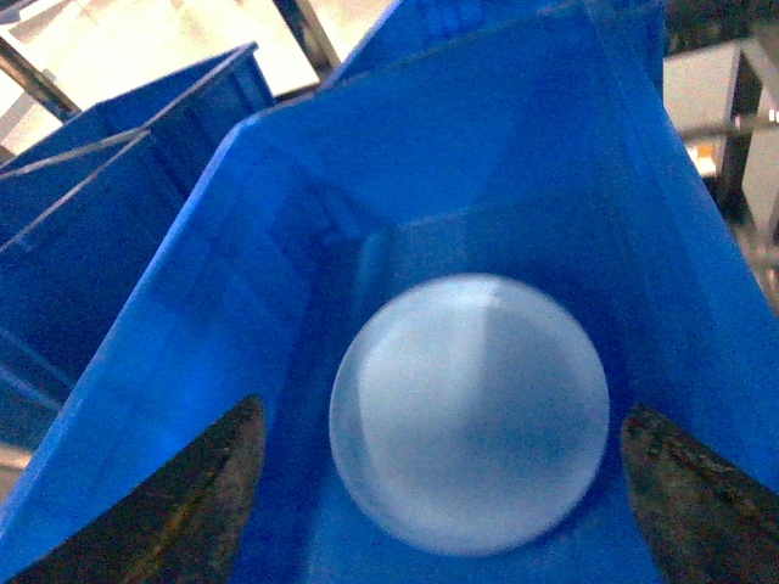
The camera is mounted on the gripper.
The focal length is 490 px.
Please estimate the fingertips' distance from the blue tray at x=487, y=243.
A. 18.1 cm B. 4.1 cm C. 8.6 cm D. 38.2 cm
D
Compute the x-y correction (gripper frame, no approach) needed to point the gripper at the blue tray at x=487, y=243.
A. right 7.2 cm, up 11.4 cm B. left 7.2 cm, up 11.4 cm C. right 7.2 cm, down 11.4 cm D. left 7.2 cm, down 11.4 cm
C
